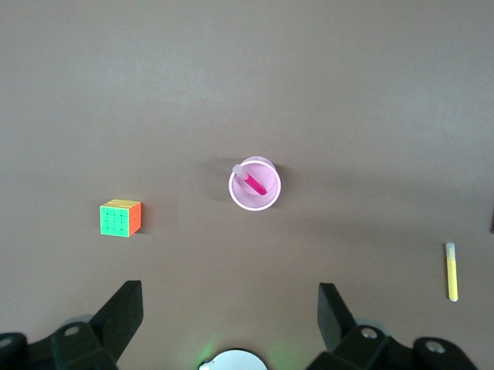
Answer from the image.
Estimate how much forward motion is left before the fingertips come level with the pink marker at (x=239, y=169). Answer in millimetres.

That'd be 349 mm.

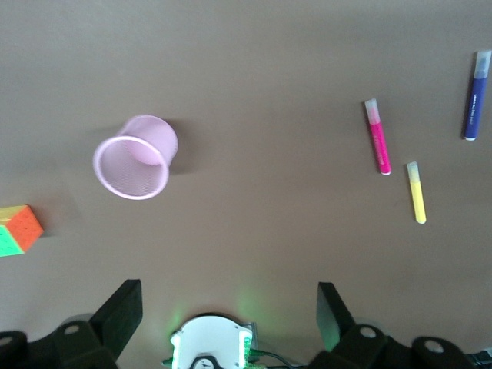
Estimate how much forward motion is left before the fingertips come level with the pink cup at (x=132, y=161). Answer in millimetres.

That'd be 296 mm.

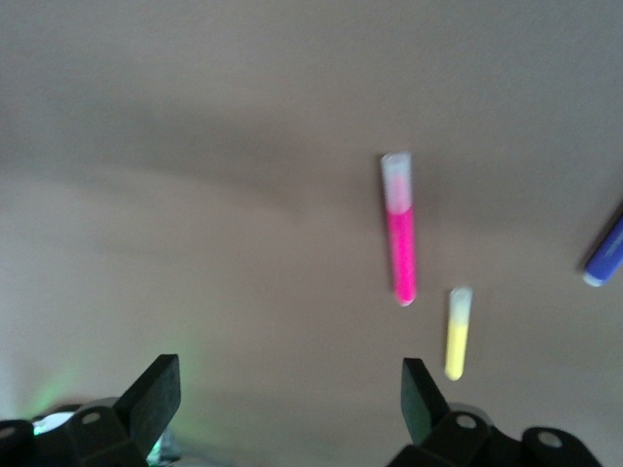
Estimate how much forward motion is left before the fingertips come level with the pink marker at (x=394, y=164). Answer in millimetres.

That'd be 66 mm.

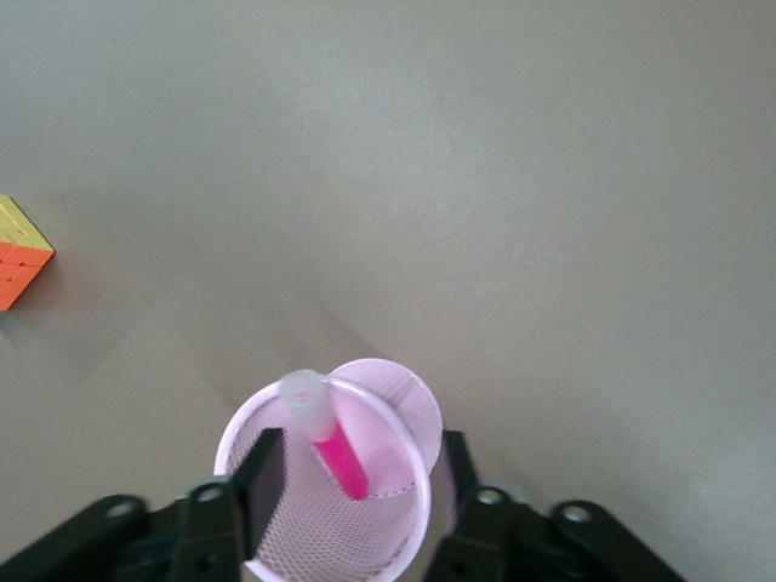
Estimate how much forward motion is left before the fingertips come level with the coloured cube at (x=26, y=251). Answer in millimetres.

That'd be 150 mm.

